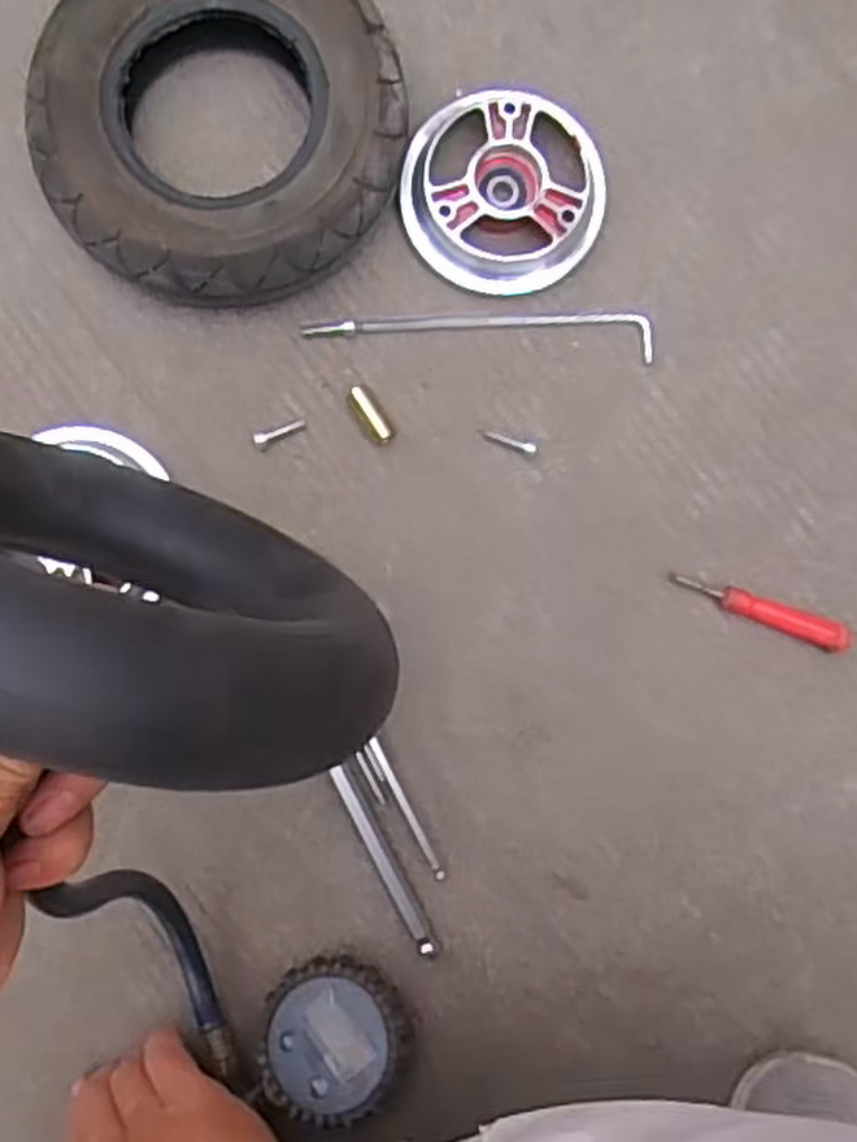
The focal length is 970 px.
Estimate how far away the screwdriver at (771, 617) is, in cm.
48.7
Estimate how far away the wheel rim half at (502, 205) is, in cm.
49.6
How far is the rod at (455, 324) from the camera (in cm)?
50.1
